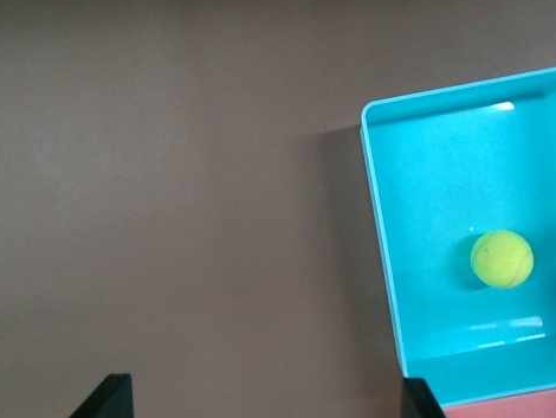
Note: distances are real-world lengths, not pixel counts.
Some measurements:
I want to know how far the point at (x=504, y=309) is from the point at (x=324, y=194). -> 261 mm
Need depth of the point at (x=152, y=76) from the camera. -> 553 mm
Estimate the camera's range to the point at (x=324, y=194). -> 548 mm
Tell me how far it is between the point at (x=290, y=320) and the point at (x=152, y=76). -> 336 mm
Please tell me the depth of the point at (x=244, y=379) as seen from the camera. -> 566 mm
In this picture, how far from the camera is the point at (x=382, y=338)? -> 553 mm
